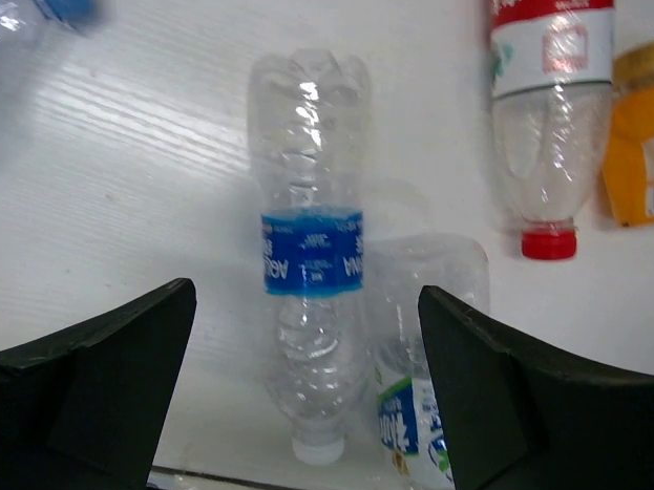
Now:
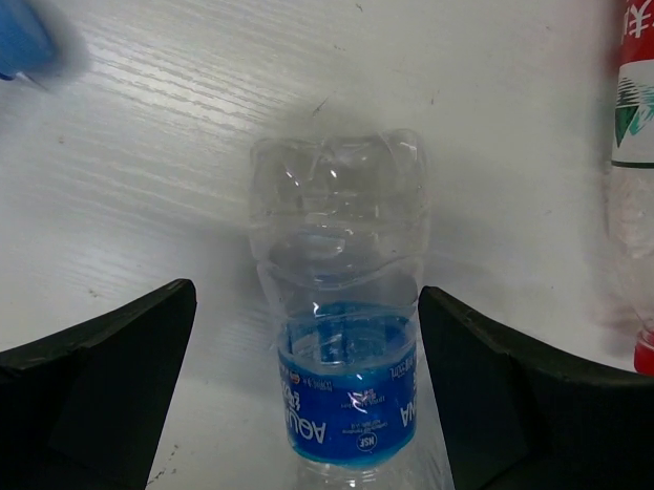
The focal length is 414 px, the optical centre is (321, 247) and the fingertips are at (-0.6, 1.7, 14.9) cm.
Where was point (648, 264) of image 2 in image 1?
[529, 183]
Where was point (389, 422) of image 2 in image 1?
[334, 265]
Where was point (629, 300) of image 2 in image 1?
[519, 212]
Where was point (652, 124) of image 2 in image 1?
[509, 67]
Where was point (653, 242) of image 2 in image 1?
[530, 166]
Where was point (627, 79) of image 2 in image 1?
[494, 42]
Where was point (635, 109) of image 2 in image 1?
[499, 60]
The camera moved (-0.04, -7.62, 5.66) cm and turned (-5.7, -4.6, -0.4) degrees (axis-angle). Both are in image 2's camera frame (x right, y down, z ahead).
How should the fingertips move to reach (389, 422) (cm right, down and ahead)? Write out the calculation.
Match in image 1: (334, 265)
Lens distortion: small
With the camera's turn undone = (334, 265) rotated by (5.7, 4.6, 0.4) degrees = (367, 224)
Disparity in y = 224 - 422 = -198 px
Pixels from centre = 224 - 247 = -23 px
Depth = (focal length * move down - pixels from centre * move ahead) / disparity = (414 * (-7.62) - (-23) * 5.66) / (-198) = (-3154.68 - (-130.18)) / (-198) = -3024.5 / (-198) = 15.3 cm
Right of the camera = (x - centre x) * depth / focal length = (389 - 321) * 15.3 / 414 = 2.5 cm
Down from the camera = (y - centre y) * depth / focal length = (422 - 247) * 15.3 / 414 = 6.5 cm
From the fingertips = (right, down, depth) - fingertips = (2.5, 6.5, 15.3) - (-0.6, 1.7, 14.9) = (3.1, 4.8, 0.4) cm
Between the fingers? no
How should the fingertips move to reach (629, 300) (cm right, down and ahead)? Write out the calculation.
Match in image 1: (519, 212)
Lens distortion: small
With the camera's turn undone = (519, 212) rotated by (5.7, 4.6, 0.4) degrees = (565, 169)
Disparity in y = 169 - 300 = -131 px
Pixels from centre = 169 - 247 = -78 px
Depth = (focal length * move down - pixels from centre * move ahead) / disparity = (414 * (-7.62) - (-78) * 5.66) / (-131) = (-3154.68 - (-441.48)) / (-131) = -2713.2 / (-131) = 20.7 cm
Right of the camera: about 15.6 cm
Down from the camera: about 2.7 cm
From the fingertips = (right, down, depth) - fingertips = (15.6, 2.7, 20.7) - (-0.6, 1.7, 14.9) = (16.2, 1.0, 5.8) cm
Between the fingers? no
